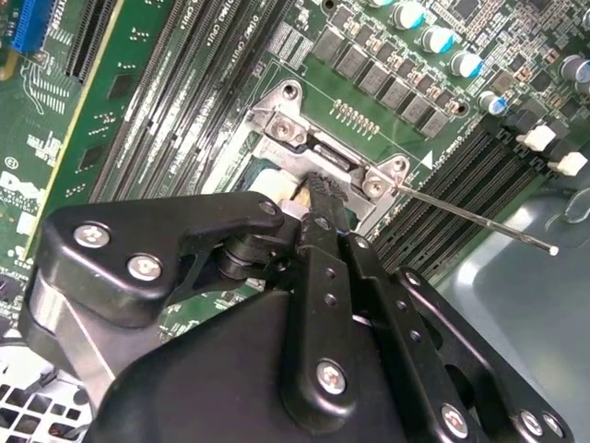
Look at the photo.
| depth diff pixel [407, 91] - pixel [531, 398] | 4.7 cm. |
| Euclidean distance pixel [487, 421] to pixel [150, 13] | 14.6 cm. |
| further back: pixel [374, 276] or pixel [487, 421] | Pixel [374, 276]. |
| camera-nearest of pixel [550, 408] and pixel [390, 150] | Pixel [550, 408]. |
